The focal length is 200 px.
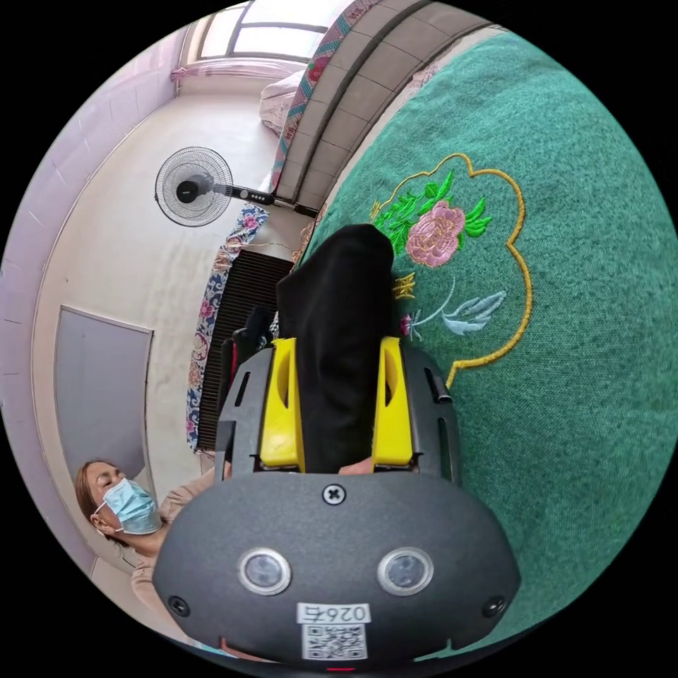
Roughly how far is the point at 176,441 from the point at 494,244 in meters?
1.857

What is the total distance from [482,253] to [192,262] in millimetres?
1706

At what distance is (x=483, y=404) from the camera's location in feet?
0.277

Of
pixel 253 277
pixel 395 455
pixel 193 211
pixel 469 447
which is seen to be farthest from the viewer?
pixel 253 277

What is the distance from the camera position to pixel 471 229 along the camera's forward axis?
0.334ft

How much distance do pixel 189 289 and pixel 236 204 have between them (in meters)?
0.774

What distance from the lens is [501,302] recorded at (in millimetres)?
82

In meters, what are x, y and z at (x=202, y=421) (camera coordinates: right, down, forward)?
(-0.982, 0.545, 1.174)

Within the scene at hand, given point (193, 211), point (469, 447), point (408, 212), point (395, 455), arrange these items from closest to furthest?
point (395, 455)
point (469, 447)
point (408, 212)
point (193, 211)

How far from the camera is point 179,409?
1159 millimetres

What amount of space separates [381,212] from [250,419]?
0.911 ft

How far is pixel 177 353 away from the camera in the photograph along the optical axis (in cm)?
118.4

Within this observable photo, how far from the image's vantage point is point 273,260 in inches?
52.35

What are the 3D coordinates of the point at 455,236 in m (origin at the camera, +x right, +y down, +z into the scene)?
(0.085, -0.079, 0.115)

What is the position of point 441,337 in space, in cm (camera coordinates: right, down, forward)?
(6.9, -0.6, 12.2)

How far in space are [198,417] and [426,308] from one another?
157.3cm

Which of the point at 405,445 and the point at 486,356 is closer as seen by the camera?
the point at 405,445

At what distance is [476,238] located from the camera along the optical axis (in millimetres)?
98

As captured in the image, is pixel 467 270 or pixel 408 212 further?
pixel 408 212

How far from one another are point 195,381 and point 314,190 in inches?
62.83

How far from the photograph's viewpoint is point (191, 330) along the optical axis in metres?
1.215

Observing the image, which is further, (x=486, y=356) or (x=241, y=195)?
(x=241, y=195)

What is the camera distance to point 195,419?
1.150 metres
